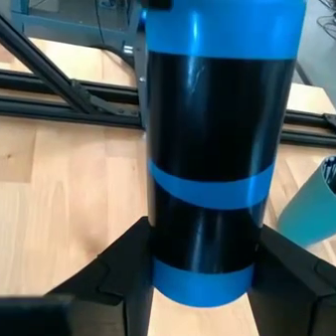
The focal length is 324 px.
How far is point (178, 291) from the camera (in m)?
0.089
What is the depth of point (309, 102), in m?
0.686
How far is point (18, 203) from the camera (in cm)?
37.7
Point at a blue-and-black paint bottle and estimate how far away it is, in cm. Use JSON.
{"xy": [217, 139], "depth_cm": 7.0}
